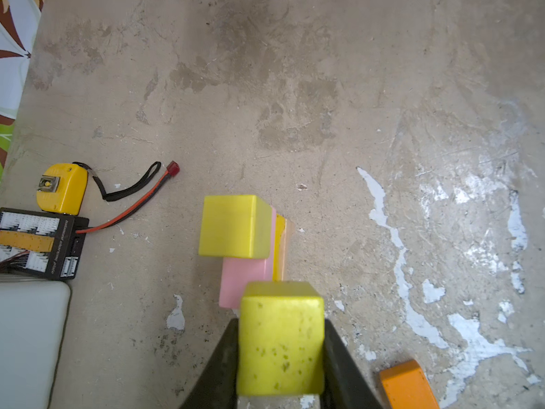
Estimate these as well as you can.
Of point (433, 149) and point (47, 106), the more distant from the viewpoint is point (47, 106).
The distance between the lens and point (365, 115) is 8.5 inches.
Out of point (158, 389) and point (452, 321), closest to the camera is point (452, 321).
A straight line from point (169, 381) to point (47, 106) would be 15.9 inches long.
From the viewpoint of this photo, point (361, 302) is 7.4 inches away.
